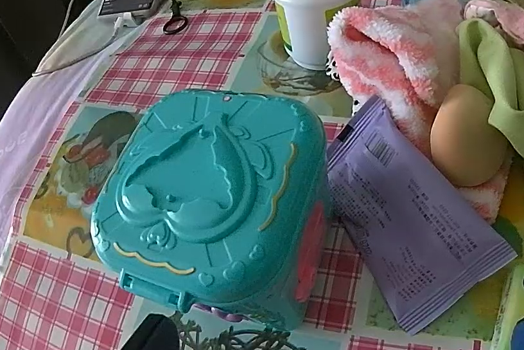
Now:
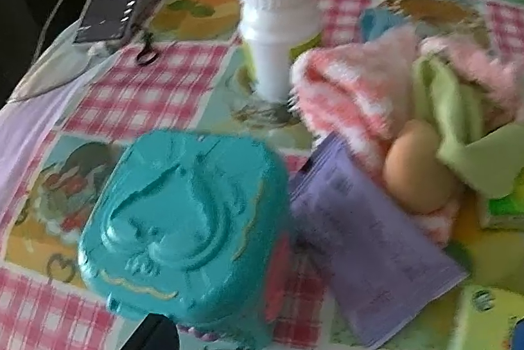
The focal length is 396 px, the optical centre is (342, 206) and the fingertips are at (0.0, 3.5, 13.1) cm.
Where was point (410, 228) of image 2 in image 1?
[456, 202]
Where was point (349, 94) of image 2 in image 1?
[390, 54]
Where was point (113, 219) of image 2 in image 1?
[128, 186]
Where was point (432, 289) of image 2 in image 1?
[479, 270]
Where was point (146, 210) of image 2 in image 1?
[164, 176]
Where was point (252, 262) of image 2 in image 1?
[281, 234]
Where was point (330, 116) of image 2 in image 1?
[370, 78]
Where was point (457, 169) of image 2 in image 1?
[509, 137]
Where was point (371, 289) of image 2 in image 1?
[412, 268]
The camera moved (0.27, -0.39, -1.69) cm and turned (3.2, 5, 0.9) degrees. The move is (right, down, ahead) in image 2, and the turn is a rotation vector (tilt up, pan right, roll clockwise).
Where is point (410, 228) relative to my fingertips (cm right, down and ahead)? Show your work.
Match in image 1: (456, 202)
Lens distortion: too large to triangulate
Depth: about 19.1 cm
Right of the camera = (x - centre x) * depth / focal length = (410 - 342) * 19.1 / 396 = 3.3 cm
Down from the camera = (y - centre y) * depth / focal length = (228 - 206) * 19.1 / 396 = 1.1 cm
Offset = (right, down, depth) - fingertips = (3.3, 1.1, 19.1) - (0.0, 3.5, 13.1) = (3.3, -2.4, 6.0) cm
Would closing now pinch that exact spot? no
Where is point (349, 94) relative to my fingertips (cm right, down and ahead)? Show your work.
Match in image 1: (390, 54)
Lens distortion: too large to triangulate
Depth: about 20.1 cm
Right of the camera: about 0.3 cm
Down from the camera: about -5.9 cm
Offset = (right, down, depth) - fingertips = (0.3, -5.9, 20.1) - (0.0, 3.5, 13.1) = (0.3, -9.4, 7.0) cm
Would closing now pinch that exact spot? no
